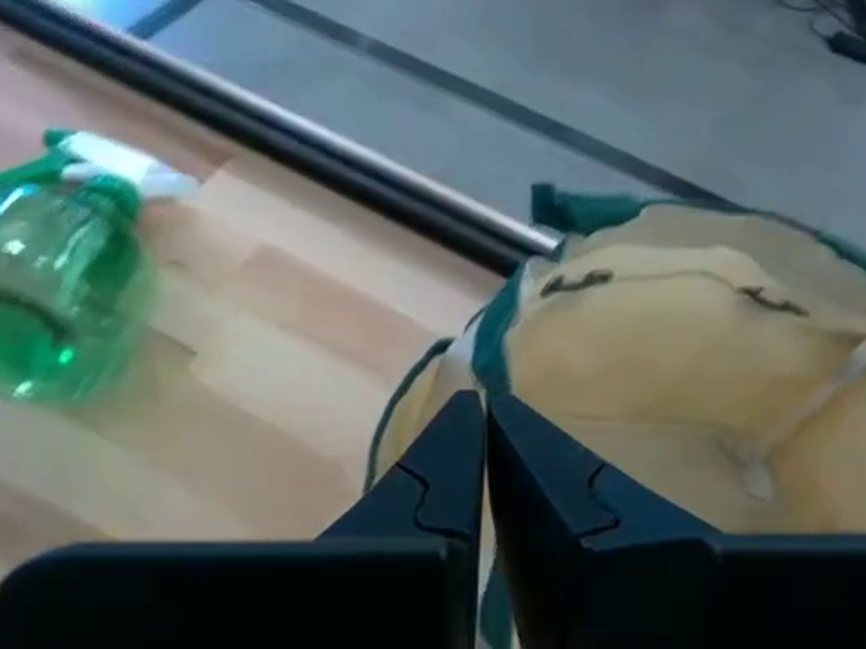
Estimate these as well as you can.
**Is the green spray bottle @ (18, 296) positioned to the left or right of the gripper in this frame?**
left

**Distance the end effector must still advance to come level with the green spray bottle @ (18, 296)? (in mm) No need to be exact.**
109

